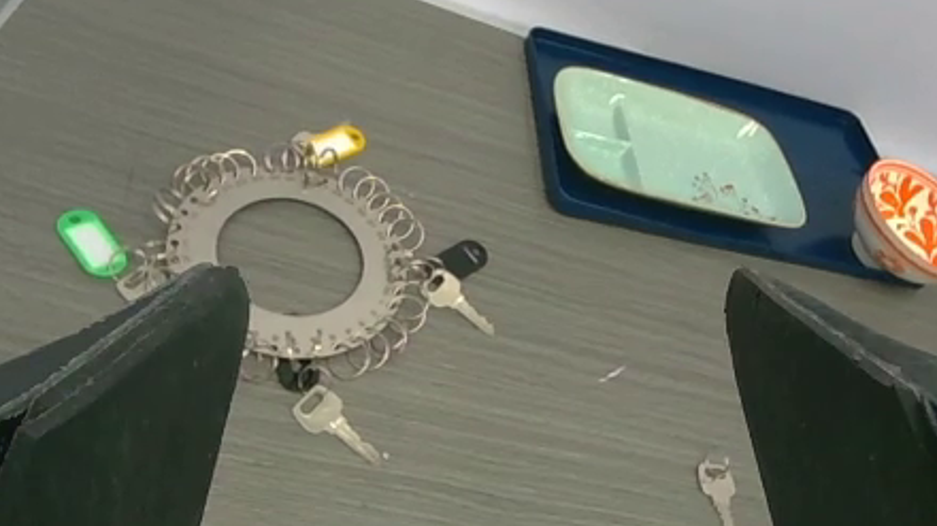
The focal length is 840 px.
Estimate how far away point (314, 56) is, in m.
0.614
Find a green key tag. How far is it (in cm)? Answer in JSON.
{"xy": [84, 233], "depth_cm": 44.3}
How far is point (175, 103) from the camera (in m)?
0.533
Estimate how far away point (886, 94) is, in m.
0.807
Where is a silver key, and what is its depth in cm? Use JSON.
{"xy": [320, 405], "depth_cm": 43.3}
